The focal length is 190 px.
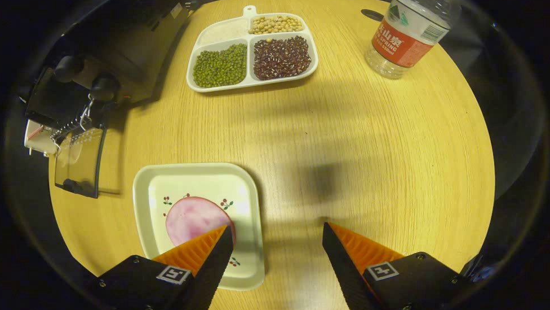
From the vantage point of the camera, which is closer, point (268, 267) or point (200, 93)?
point (268, 267)

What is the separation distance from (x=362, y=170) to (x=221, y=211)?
143 millimetres

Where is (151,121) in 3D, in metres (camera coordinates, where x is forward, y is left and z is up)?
(0.196, 0.164, 0.051)

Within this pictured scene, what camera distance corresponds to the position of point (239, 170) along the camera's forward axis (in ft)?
0.526

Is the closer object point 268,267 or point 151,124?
point 268,267

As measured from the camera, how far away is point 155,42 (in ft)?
0.516

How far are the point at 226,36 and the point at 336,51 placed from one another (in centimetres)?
14.6

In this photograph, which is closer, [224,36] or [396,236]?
[396,236]

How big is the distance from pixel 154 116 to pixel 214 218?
167 millimetres

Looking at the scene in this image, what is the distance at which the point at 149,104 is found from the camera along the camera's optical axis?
202 millimetres

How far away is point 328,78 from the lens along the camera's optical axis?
0.587ft

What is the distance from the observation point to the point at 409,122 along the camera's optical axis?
0.161 m

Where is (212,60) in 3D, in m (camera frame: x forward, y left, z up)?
(0.188, 0.079, 0.133)

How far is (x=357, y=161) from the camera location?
160 millimetres

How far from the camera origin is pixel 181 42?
22.1 cm

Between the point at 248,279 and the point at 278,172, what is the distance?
134 millimetres

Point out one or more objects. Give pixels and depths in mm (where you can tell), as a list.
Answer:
- oven (109,53)
- round table (363,144): 162 mm
- water bottle (408,25)
- white square plate (160,186): 177 mm

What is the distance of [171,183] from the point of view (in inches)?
6.92
